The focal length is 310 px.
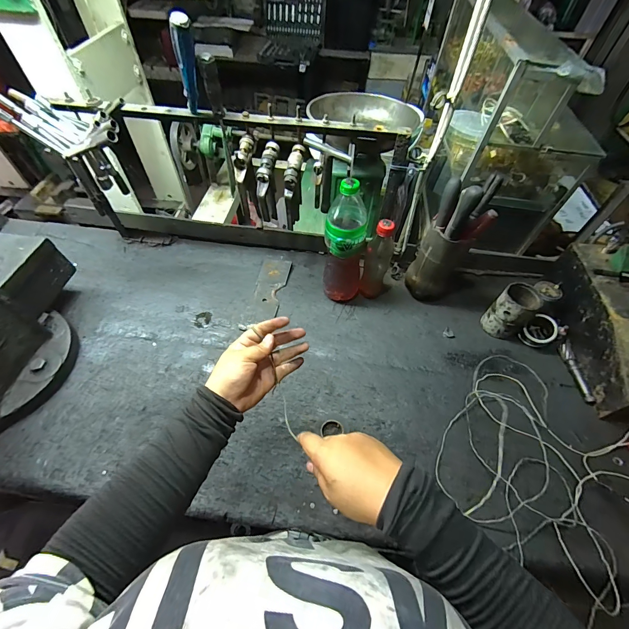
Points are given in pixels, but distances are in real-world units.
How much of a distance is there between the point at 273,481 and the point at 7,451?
0.441 m

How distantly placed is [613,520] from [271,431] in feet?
1.778

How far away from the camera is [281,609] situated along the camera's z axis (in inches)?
7.99

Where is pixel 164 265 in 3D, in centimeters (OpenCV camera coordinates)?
(-37.3, -12.1, 77.8)

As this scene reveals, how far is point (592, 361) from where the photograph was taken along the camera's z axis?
602mm

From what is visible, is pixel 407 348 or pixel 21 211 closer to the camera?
pixel 407 348

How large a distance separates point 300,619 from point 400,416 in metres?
0.407

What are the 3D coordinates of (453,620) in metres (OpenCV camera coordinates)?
(0.093, 0.205, 0.210)

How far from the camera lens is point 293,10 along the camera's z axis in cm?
204.9

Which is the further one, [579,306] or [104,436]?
[579,306]

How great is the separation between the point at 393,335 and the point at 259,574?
0.514 meters

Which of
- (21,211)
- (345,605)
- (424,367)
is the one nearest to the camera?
(345,605)

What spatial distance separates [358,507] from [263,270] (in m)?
0.577

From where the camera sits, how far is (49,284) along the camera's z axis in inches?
24.27

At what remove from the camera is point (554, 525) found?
0.462 m

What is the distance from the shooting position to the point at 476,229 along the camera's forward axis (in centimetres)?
57.0

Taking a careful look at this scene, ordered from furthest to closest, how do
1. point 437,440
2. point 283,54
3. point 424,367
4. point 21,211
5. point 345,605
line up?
1. point 283,54
2. point 21,211
3. point 424,367
4. point 437,440
5. point 345,605

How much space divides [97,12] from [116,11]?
4.8cm

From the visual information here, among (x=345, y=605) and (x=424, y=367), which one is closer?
(x=345, y=605)

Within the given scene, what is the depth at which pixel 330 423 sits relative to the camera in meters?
0.548

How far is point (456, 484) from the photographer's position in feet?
1.670

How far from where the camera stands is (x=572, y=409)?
58.2 centimetres

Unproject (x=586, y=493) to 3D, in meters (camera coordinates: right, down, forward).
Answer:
(0.426, 0.281, 0.491)
